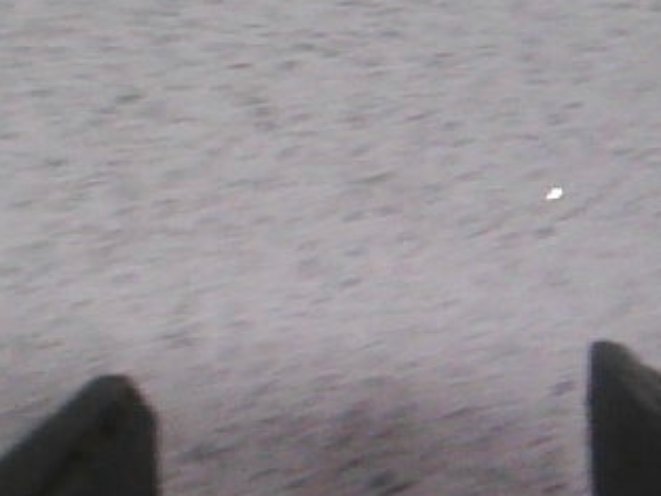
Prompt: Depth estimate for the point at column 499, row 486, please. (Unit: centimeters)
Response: 19.7 centimeters.

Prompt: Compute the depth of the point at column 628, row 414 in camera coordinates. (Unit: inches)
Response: 4.4 inches.

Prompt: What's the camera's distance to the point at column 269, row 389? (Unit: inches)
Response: 7.9 inches.

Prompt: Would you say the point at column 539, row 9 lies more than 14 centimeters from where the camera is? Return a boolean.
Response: True

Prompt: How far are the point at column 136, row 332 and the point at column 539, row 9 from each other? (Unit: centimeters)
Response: 11.9 centimeters.

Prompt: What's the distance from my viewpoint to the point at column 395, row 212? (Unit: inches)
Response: 8.6 inches.

